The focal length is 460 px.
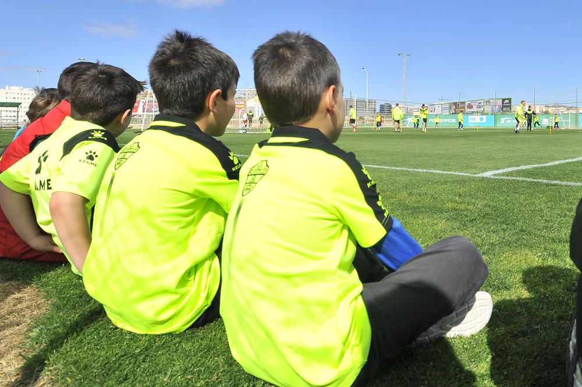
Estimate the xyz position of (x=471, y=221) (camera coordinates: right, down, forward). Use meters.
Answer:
(1.65, 0.26, 4.20)

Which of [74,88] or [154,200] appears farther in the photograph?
[74,88]

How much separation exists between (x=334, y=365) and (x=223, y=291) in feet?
1.67

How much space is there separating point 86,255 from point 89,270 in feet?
0.96

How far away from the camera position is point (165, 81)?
2166 millimetres

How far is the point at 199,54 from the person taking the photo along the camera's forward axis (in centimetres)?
217

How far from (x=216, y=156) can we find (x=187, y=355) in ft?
2.97

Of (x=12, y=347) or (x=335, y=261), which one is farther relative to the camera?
(x=12, y=347)

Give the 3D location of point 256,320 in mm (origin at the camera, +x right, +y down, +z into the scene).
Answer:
(-115, 430, 1557)

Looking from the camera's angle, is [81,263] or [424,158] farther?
[424,158]

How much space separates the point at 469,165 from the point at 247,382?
7.81 meters

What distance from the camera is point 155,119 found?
7.09 feet

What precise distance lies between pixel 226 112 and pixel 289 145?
83 cm

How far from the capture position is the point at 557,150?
12.3 meters

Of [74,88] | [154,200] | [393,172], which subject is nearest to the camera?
[154,200]

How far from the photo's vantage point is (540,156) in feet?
33.9

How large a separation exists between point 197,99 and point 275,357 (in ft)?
4.04

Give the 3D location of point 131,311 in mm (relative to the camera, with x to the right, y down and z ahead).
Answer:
(-710, 525, 2049)

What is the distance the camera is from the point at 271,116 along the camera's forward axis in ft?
5.80

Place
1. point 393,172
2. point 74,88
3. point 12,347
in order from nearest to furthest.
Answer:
point 12,347 < point 74,88 < point 393,172

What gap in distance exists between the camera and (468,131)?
33594 millimetres

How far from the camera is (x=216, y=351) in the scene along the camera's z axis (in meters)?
2.10

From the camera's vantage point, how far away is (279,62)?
1.71 meters
